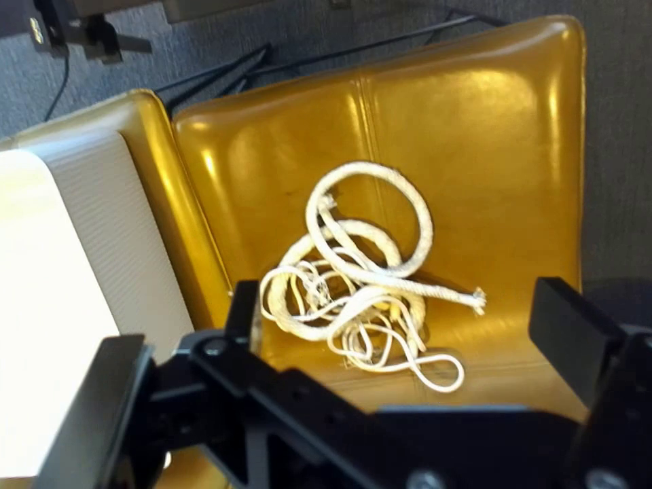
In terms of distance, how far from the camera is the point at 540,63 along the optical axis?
52.6cm

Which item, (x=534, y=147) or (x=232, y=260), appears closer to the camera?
(x=534, y=147)

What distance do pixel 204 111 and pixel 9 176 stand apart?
10.71 inches

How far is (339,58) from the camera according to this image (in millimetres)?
1193

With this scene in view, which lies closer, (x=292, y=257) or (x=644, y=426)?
(x=644, y=426)

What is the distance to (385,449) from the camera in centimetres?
7.7

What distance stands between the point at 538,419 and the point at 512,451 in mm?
11

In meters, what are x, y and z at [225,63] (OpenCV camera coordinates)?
(-0.250, -0.452, 1.234)

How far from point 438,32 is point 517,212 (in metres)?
0.709

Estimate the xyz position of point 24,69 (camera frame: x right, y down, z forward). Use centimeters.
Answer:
(-79.3, -46.0, 128.3)

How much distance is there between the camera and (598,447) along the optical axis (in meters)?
0.077

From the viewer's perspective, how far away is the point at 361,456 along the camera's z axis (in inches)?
3.01

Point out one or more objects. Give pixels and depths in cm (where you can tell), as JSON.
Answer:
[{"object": "thick length", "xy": [377, 277], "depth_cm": 61.1}, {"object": "chair", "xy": [485, 149], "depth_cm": 56.5}, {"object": "thin cord", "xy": [445, 389]}]

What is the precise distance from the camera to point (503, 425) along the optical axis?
90 mm

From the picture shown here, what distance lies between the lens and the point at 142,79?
126.8 cm

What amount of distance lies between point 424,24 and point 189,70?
1.905 feet

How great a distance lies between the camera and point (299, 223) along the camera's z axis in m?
0.619

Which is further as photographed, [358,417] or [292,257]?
[292,257]
